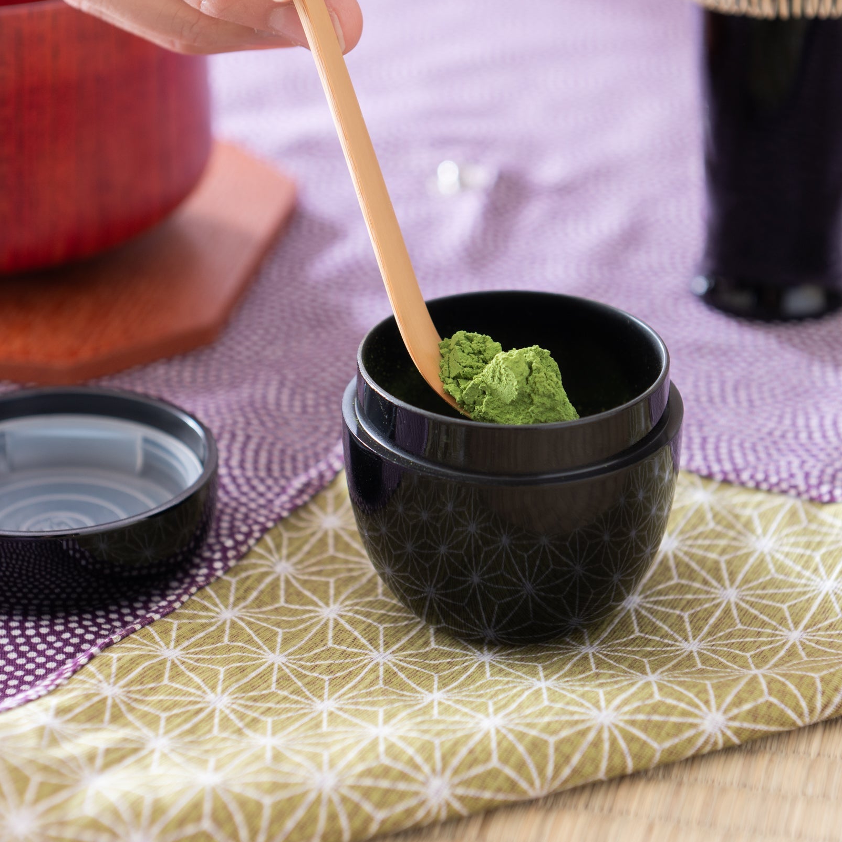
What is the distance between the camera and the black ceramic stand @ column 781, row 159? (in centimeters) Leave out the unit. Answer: 49.3
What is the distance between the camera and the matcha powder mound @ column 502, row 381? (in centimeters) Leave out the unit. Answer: 36.1
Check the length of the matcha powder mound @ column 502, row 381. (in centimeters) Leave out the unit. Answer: 2.7
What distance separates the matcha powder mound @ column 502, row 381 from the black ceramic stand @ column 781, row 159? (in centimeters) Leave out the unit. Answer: 16.0
